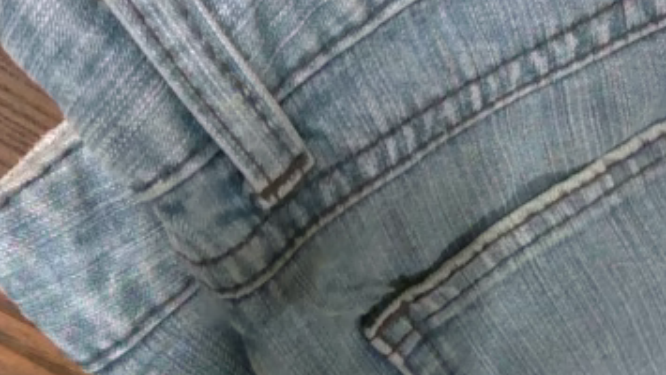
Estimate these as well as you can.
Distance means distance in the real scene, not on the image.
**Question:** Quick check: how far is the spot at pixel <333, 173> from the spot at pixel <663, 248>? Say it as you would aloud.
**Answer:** Nine centimetres

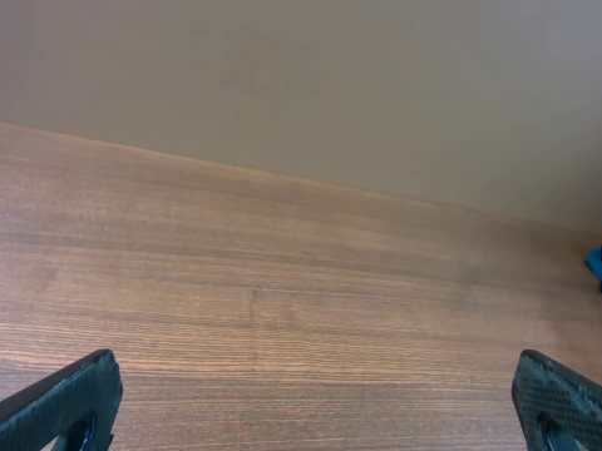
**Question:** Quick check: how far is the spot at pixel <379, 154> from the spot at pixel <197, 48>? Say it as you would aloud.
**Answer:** Thirty-one centimetres

